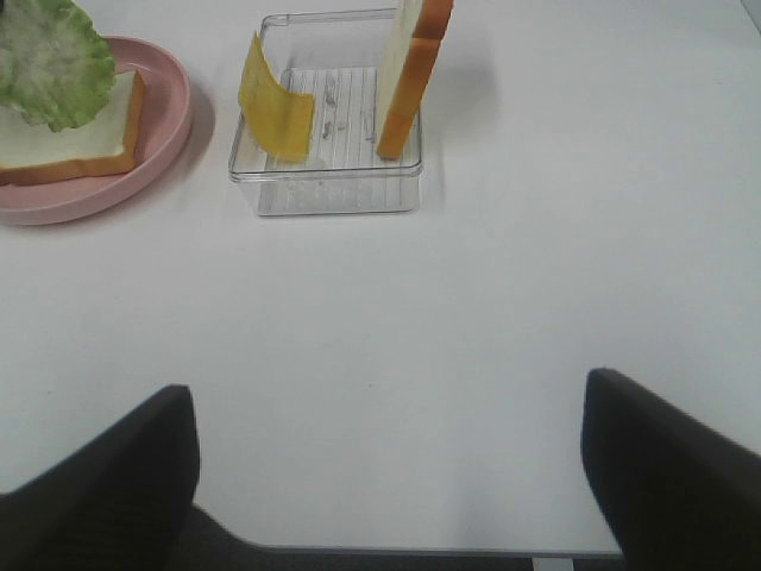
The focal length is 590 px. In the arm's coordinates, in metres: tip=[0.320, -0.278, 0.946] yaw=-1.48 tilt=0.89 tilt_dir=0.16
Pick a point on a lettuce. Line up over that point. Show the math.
Lettuce: pixel (56, 64)
Spot straight below the gripper: (401, 535)
Offset right in the image: about -0.244 m
Offset up in the image: about 0.311 m
Image right, in the arm's axes = (cos(yaw), sin(yaw)) = (cos(-1.48), sin(-1.48)) = (0.091, -0.996)
Image up, in the arm's axes = (-sin(yaw), cos(yaw)) = (0.996, 0.091)
Move = offset right * image right + offset up * image up = -0.244 * (0.091, -0.996) + 0.311 * (0.996, 0.091) = (0.288, 0.271) m
Goal = tip + move = (0.320, -0.278) + (0.288, 0.271) = (0.608, -0.007) m
Distance to move = sqrt(0.288^2 + 0.271^2) = 0.395 m
Already lined up (within 0.02 m)? 0.395 >= 0.02, so no
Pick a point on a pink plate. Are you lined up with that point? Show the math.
Pink plate: pixel (62, 201)
Spot straight below the gripper: (401, 535)
Offset right in the image: about -0.255 m
Offset up in the image: about 0.239 m
Image right, in the arm's axes = (cos(yaw), sin(yaw)) = (cos(-1.48), sin(-1.48)) = (0.091, -0.996)
Image up, in the arm's axes = (-sin(yaw), cos(yaw)) = (0.996, 0.091)
Move = offset right * image right + offset up * image up = -0.255 * (0.091, -0.996) + 0.239 * (0.996, 0.091) = (0.215, 0.276) m
Goal = tip + move = (0.320, -0.278) + (0.215, 0.276) = (0.535, -0.002) m
Distance to move = sqrt(0.215^2 + 0.276^2) = 0.350 m
Lined up (within 0.02 m)? 0.350 >= 0.02, so no
